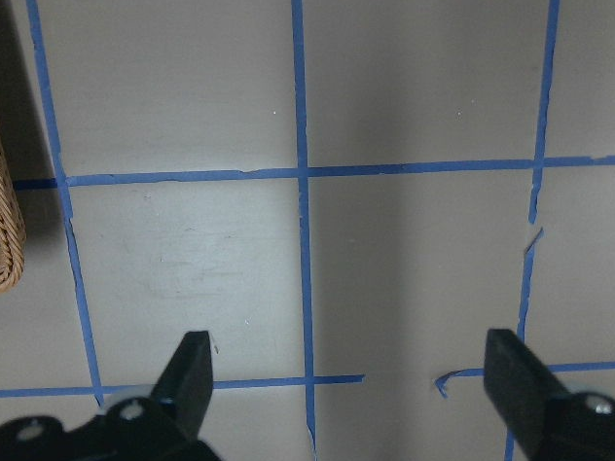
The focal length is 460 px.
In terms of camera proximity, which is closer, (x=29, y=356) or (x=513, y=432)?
(x=513, y=432)

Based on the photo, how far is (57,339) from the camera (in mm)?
498

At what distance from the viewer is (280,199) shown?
0.462m

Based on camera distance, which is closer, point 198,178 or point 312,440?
point 198,178

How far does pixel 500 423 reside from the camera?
0.538 metres

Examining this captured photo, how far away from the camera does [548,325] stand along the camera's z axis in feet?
1.657

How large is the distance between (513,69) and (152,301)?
43.3 centimetres

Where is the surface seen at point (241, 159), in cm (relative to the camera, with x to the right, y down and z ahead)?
(-6.5, -7.0, 45.0)

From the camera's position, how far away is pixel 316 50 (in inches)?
16.73

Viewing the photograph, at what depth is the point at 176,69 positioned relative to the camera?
42.7 cm

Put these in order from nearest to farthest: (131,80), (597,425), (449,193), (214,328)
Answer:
(597,425) → (131,80) → (449,193) → (214,328)

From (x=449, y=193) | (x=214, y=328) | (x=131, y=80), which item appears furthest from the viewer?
(x=214, y=328)

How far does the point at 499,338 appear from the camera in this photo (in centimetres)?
13.3

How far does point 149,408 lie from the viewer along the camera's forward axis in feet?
0.327

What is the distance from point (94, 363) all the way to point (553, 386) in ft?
1.664

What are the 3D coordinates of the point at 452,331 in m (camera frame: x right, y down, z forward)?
(0.161, 0.112, 0.505)

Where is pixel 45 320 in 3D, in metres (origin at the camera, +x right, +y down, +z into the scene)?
(-0.281, 0.097, 0.492)

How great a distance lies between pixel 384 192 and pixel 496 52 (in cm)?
16.9

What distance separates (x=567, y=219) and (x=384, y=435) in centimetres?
32.0

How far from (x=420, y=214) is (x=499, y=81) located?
0.488 feet

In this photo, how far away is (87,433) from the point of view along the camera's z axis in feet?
0.326

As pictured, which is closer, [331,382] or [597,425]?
[597,425]

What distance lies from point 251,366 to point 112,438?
17.15 inches
